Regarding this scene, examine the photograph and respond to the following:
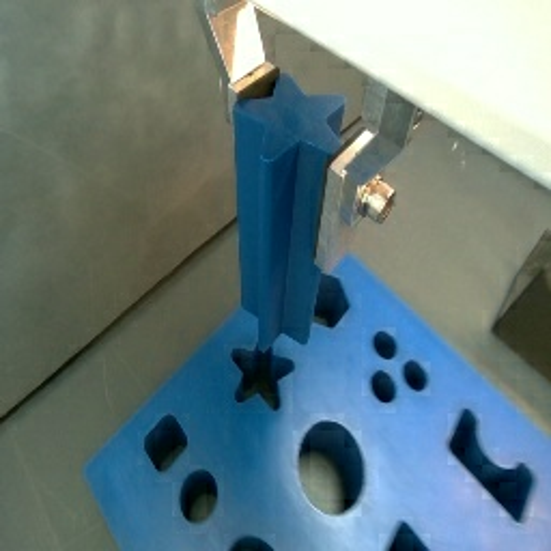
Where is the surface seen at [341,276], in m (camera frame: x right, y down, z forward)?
(0.060, -0.001, 0.282)

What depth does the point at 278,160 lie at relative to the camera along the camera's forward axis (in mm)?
112

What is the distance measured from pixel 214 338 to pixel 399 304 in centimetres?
14.9

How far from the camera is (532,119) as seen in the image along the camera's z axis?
6.5cm

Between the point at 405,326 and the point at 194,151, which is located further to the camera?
the point at 194,151

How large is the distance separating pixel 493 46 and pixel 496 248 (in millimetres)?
377

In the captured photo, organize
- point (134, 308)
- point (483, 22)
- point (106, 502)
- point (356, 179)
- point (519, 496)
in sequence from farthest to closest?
point (134, 308)
point (519, 496)
point (106, 502)
point (356, 179)
point (483, 22)

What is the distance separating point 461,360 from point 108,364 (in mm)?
283

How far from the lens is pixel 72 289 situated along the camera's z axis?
27.5cm

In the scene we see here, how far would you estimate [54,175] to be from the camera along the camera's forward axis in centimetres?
26.5

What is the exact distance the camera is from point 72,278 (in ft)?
0.90

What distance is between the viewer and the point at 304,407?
0.745ft

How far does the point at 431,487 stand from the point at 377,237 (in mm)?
212

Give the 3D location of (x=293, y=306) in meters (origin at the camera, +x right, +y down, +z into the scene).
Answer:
(0.012, 0.010, 0.164)

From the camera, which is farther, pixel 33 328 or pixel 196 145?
pixel 196 145

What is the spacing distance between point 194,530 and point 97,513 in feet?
0.29

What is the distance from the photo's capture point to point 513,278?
359mm

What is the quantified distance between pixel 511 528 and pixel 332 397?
0.387 feet

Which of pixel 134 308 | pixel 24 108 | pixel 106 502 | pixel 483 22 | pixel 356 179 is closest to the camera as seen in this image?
pixel 483 22

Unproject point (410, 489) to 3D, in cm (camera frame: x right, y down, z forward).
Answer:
(8.7, 9.8, 20.7)

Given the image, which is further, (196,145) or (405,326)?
(196,145)

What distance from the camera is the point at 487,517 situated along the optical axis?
0.664 feet

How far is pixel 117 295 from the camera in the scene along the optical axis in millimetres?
296
